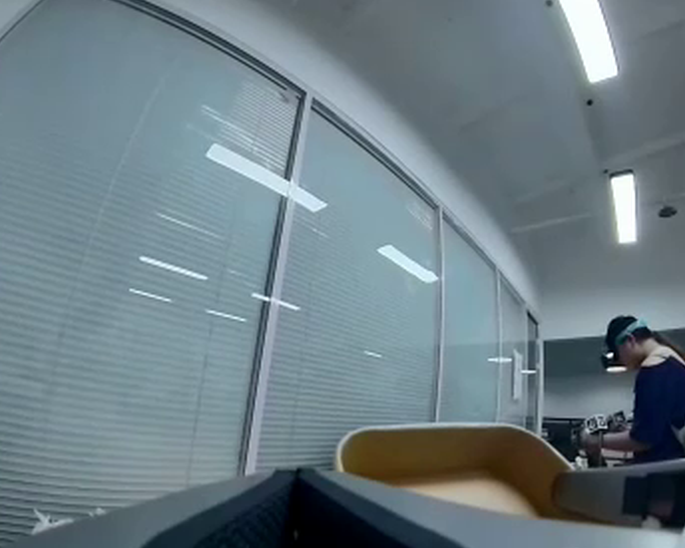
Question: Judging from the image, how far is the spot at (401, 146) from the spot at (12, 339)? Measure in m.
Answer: That's roughly 1.90 metres.

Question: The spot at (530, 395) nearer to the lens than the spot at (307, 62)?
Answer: No

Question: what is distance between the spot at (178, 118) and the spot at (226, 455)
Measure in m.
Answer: About 1.02 metres.

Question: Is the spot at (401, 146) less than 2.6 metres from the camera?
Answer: Yes

